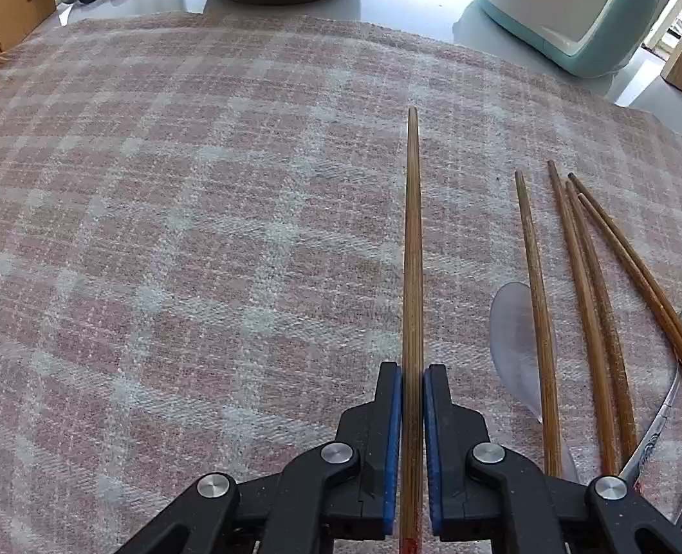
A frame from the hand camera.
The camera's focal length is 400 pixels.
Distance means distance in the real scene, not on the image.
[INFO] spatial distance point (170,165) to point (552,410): 8.1 inches
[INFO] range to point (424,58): 9.1 inches
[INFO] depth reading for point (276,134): 7.5 inches
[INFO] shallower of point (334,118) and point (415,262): point (415,262)
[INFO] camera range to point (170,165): 7.0 inches
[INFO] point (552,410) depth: 5.4 inches
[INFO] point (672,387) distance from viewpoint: 5.5 inches
